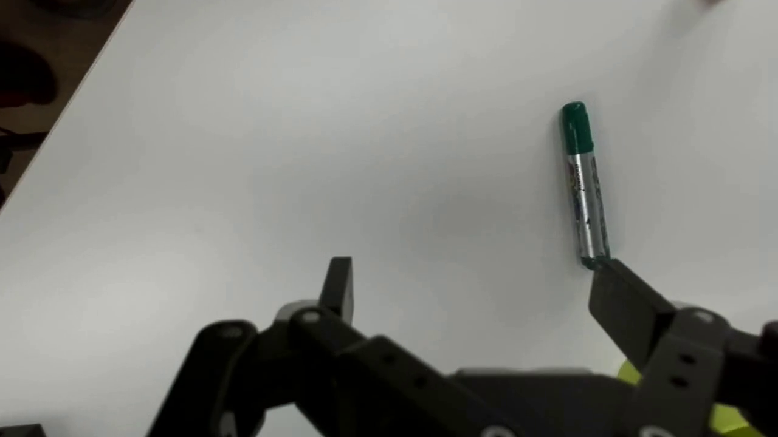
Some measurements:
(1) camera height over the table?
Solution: 32.7 cm
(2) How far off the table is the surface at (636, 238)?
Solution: 0.0 cm
